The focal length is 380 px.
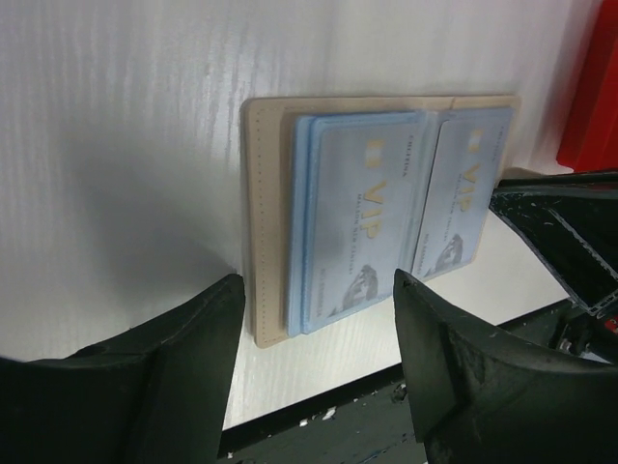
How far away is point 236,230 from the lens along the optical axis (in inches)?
5.52

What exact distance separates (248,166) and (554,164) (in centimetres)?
23.2

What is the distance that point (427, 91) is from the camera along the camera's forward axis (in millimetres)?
166

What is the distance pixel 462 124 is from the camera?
0.591 feet

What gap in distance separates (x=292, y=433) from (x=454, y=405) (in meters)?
0.156

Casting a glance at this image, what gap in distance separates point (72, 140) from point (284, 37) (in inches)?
2.78

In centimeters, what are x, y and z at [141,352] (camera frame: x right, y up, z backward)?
(-3.3, -2.3, -7.1)

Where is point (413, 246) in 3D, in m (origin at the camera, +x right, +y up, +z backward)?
(0.051, -0.007, -0.193)

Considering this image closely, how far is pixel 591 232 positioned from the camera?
0.594 ft

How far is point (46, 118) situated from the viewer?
0.314 ft

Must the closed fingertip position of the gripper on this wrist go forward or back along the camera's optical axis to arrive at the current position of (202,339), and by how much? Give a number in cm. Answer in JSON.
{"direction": "back", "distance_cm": 5.2}

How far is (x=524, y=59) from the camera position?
19.6 centimetres

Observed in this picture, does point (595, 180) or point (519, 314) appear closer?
point (595, 180)

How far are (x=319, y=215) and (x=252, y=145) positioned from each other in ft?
0.124

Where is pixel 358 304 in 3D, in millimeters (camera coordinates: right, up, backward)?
(22, -35, -184)

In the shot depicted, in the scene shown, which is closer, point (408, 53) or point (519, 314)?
point (408, 53)

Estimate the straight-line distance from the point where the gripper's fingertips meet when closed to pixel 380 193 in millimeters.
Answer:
48

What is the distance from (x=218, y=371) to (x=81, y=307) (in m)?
0.049

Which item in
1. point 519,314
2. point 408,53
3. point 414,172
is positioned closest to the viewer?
point 408,53

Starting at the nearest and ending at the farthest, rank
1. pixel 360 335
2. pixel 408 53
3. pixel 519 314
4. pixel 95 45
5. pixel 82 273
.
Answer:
pixel 95 45, pixel 82 273, pixel 408 53, pixel 360 335, pixel 519 314

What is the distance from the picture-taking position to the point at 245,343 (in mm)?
166

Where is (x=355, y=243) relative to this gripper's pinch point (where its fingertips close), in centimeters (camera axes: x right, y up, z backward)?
(1.7, 1.5, -1.7)

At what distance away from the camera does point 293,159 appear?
0.137m

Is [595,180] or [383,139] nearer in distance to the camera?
[383,139]

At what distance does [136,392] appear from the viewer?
0.063 meters

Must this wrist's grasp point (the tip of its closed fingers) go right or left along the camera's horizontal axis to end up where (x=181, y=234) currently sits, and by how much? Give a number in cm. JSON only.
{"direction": "left", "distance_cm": 4.6}

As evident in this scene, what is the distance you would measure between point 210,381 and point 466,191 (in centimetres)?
15.9
